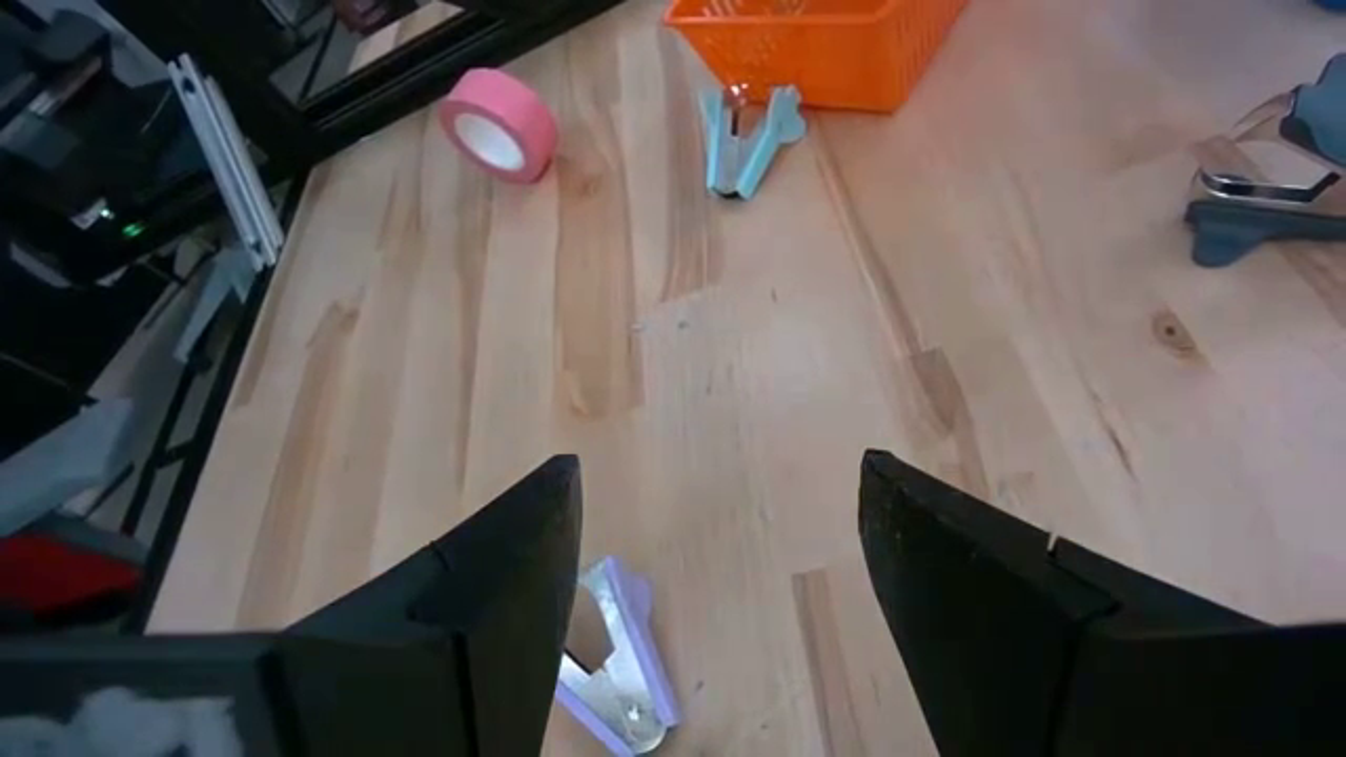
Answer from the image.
Measuring distance in pixels from the image's bottom edge, which of the pink tape roll or the purple staple remover is farther?
1. the purple staple remover
2. the pink tape roll
-> 2
Suppose a depth sensor read the purple staple remover as exactly as far away as the pink tape roll, and the reading for the pink tape roll was accurate. Was the reading for the purple staple remover too high or too low?
1. too high
2. too low
-> 1
